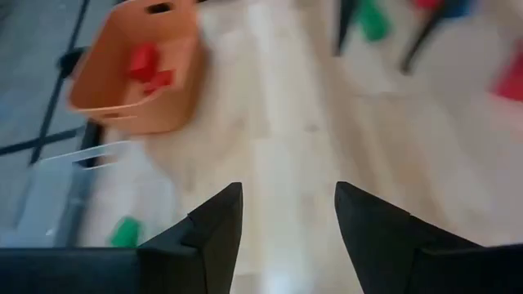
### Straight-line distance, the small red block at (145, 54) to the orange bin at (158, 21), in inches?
~2.6 in

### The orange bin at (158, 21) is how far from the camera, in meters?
~0.415 m

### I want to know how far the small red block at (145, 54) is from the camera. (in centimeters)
~39.1 cm

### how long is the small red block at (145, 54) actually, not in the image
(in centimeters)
~6.2 cm

